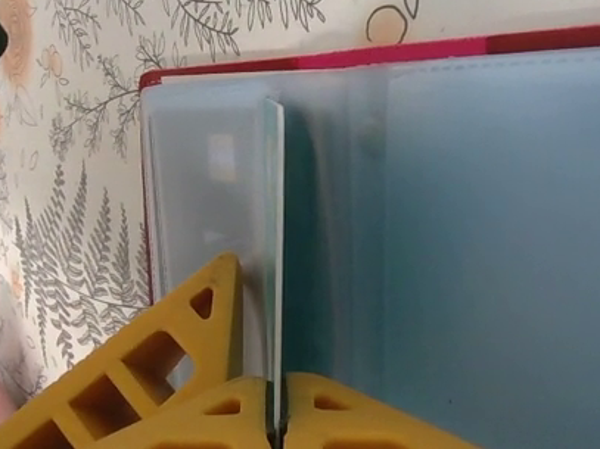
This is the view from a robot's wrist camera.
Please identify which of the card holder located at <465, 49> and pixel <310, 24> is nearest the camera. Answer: Comparing the card holder located at <465, 49> with pixel <310, 24>, the nearer to the camera is the card holder located at <465, 49>.
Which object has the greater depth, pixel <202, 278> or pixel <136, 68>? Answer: Between pixel <202, 278> and pixel <136, 68>, the object deeper in the scene is pixel <136, 68>.
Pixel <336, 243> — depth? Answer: From where the picture was taken, pixel <336, 243> is about 11.0 cm away.
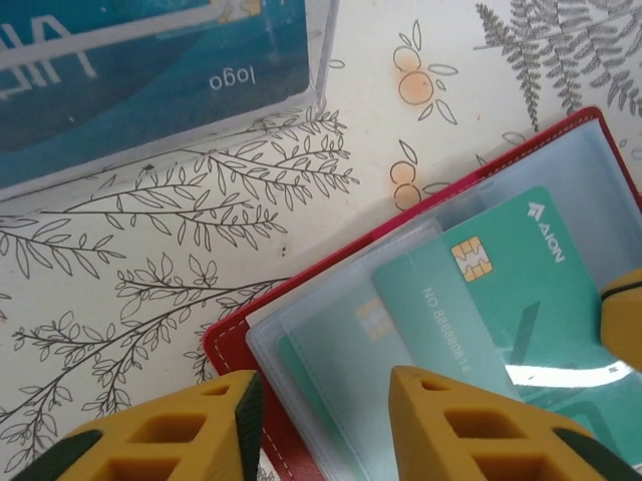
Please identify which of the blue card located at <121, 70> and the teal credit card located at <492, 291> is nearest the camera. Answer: Comparing the blue card located at <121, 70> with the teal credit card located at <492, 291>, the nearer to the camera is the blue card.
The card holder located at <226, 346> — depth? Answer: From where the picture was taken, the card holder located at <226, 346> is about 10.7 cm away.
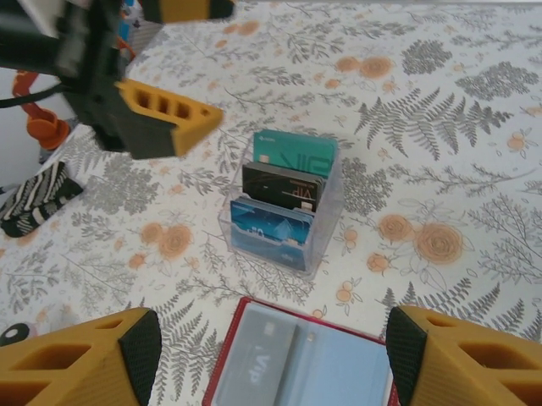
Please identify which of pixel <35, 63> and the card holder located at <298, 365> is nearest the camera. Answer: Comparing pixel <35, 63> with the card holder located at <298, 365>, the nearer to the camera is pixel <35, 63>.
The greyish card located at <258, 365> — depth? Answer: From where the picture was taken, the greyish card located at <258, 365> is about 29.7 cm away.
